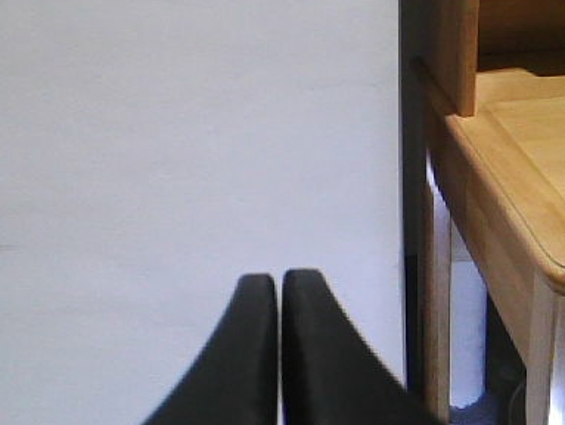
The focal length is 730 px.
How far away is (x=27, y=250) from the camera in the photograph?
0.833 metres

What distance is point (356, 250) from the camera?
0.845 meters

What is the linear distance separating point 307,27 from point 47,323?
0.464 metres

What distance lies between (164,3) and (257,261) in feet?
1.022

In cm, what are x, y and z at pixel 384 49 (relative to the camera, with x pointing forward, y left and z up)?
(73.2, -10.4, 16.6)

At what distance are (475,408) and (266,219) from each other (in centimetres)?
65.0

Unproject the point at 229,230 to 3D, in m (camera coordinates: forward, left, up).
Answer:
(0.831, 0.060, -0.021)

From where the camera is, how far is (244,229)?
831 mm

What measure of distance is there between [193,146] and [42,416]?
16.28 inches

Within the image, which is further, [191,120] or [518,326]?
[191,120]

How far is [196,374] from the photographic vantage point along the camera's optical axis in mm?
87

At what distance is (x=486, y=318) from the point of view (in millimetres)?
1198

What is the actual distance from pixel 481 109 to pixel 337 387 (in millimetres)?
737

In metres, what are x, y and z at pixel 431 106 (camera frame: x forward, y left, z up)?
(0.835, -0.172, 0.121)

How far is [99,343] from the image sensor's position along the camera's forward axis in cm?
89.4

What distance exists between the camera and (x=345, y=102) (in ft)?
2.494

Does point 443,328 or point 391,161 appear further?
point 443,328

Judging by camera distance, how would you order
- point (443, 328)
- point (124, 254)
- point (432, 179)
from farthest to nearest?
1. point (443, 328)
2. point (432, 179)
3. point (124, 254)

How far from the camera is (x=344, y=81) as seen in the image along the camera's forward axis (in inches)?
29.53

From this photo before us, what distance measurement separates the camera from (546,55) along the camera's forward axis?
925 millimetres

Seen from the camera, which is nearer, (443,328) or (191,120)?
(191,120)

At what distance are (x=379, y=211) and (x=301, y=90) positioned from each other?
0.167 meters

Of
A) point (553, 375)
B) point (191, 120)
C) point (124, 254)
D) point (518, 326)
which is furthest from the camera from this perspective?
point (124, 254)
